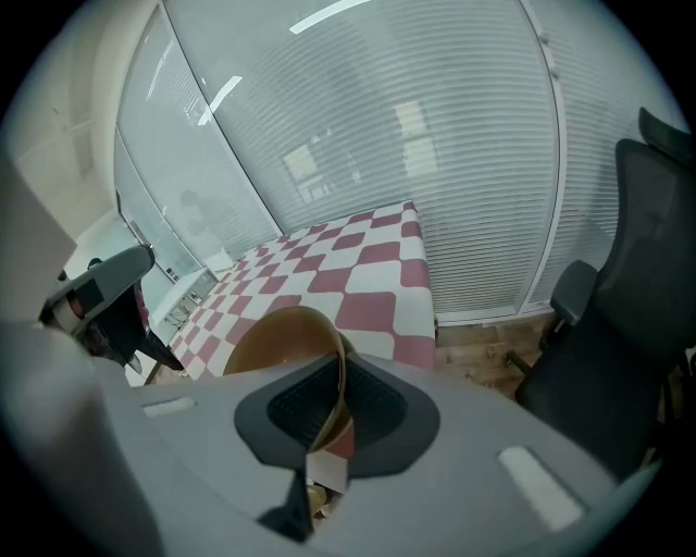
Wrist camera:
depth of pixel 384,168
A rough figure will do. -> The range from the camera to pixel 384,168 is 42cm.
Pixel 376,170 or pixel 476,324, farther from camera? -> Between pixel 476,324 and pixel 376,170, the one that lies farther from the camera is pixel 476,324.
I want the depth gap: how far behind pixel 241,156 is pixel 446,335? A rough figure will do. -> From the viewpoint, pixel 446,335 is farther than pixel 241,156 by approximately 29cm.
